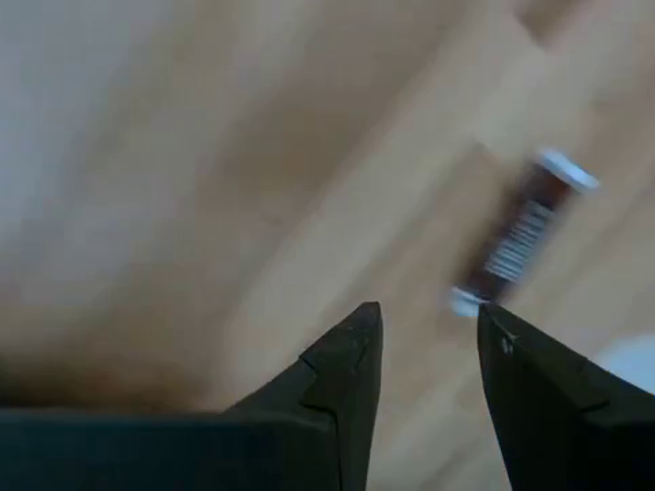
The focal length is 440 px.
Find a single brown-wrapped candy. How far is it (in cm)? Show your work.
Position in the image: (521, 236)
Edge pixels: (453, 309), (574, 162)
Size in pixels = √((574 - 453)² + (309 - 162)²) = 190 px
Physical size ≈ 8.6 cm
Depth = focal length × physical size / size in pixels = 440 × 8.6 / 190 = 19.9 cm
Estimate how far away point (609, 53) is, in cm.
18.1
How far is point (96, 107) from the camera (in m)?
0.13
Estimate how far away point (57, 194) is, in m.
0.13
